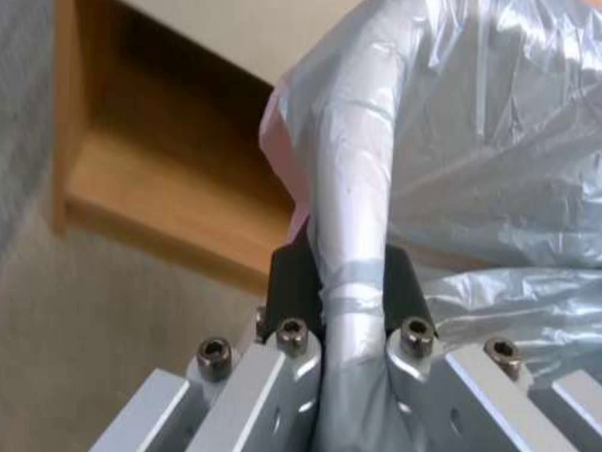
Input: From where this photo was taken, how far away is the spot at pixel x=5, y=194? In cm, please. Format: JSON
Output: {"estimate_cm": 45.4}
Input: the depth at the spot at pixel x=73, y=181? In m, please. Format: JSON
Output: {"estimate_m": 0.429}
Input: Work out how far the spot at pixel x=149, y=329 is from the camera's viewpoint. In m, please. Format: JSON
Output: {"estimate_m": 0.469}
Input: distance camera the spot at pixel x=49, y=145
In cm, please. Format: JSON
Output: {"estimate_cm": 50.5}
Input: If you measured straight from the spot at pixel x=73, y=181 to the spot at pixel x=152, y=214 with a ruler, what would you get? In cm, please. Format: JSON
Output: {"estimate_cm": 8.7}
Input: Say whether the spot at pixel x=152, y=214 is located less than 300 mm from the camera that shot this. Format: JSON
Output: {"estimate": false}
